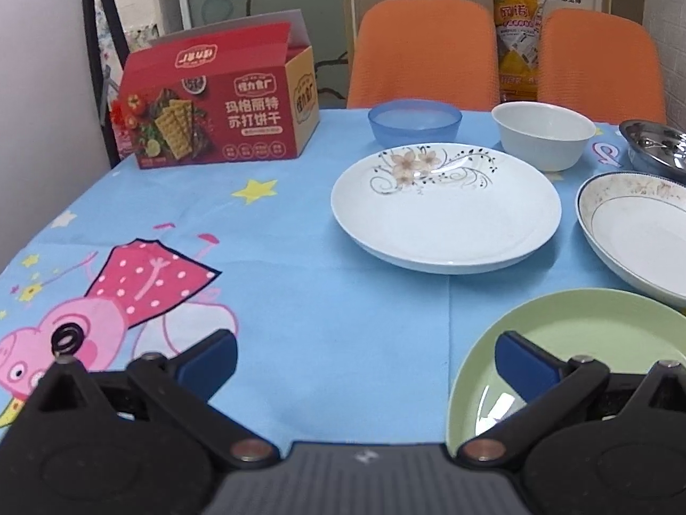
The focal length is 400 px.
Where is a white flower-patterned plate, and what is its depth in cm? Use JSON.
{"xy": [446, 208], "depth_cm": 33.5}
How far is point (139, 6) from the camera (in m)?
1.395
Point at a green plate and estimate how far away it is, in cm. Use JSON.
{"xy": [624, 353], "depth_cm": 19.9}
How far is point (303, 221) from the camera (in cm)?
33.6
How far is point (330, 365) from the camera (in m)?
0.215
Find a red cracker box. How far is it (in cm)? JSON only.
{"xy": [219, 107], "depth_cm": 40.7}
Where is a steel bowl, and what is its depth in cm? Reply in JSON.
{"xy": [675, 152], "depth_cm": 36.5}
